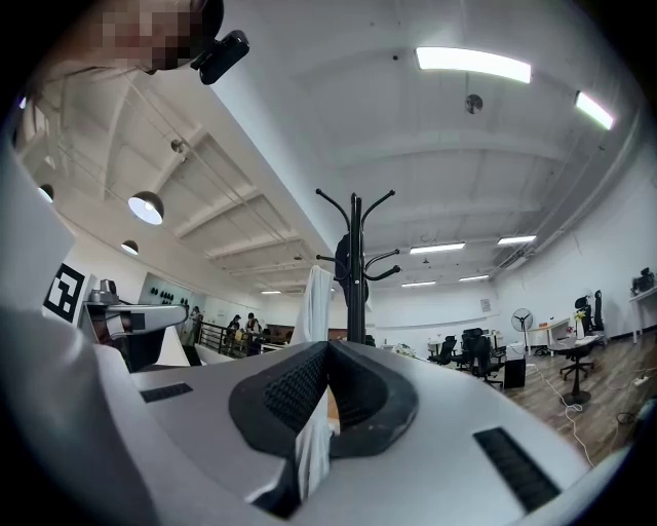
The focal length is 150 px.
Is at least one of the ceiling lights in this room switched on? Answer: Yes, several are lit.
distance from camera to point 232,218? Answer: The picture puts point 232,218 at a depth of 11.5 ft.
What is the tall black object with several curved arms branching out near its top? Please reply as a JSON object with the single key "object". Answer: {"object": "coat rack"}
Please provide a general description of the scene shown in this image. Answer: The image is a wide-angle view of a spacious, white-walled indoor workspace, with the grey and black parts of a gripper in the foreground. A black coat stand with fabric hanging from it rises near the centre, while office chairs, desks and a fan stand on a wood-look floor to the right. Several people are visible in the background on the left.
